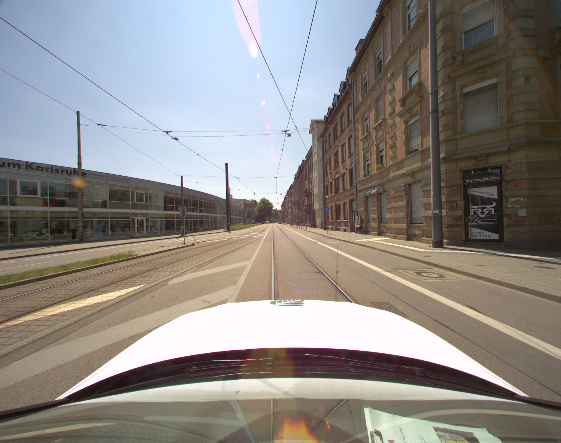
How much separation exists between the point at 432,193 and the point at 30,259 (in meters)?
21.0

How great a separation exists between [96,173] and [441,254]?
29.9m

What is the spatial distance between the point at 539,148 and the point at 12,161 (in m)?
33.9

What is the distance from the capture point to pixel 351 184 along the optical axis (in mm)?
21901

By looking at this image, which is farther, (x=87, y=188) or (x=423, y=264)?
(x=87, y=188)

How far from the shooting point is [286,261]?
7.81 metres

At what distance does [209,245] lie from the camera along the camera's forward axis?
546 inches

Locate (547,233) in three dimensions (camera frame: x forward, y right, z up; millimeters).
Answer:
(8150, 10198, -507)

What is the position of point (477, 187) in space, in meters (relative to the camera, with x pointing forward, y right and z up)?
(9.20, 8.46, 1.42)

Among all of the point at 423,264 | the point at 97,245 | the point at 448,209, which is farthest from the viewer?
the point at 97,245

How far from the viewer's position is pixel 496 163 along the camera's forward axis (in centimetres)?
859

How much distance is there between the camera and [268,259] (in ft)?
27.2

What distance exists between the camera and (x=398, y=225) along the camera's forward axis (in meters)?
13.3

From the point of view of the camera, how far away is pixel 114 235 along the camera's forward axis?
24.9m

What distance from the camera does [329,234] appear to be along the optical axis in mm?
20947

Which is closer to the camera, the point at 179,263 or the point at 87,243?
the point at 179,263

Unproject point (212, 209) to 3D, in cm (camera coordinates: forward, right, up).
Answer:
(4294, -1463, 208)

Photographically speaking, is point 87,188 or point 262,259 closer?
point 262,259

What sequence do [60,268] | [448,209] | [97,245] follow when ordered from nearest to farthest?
[60,268] → [448,209] → [97,245]

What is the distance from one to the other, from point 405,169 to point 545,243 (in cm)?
649

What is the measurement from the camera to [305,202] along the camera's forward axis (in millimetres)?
51906

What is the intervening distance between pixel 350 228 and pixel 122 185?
2670 cm

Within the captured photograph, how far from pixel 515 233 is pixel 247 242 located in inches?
540
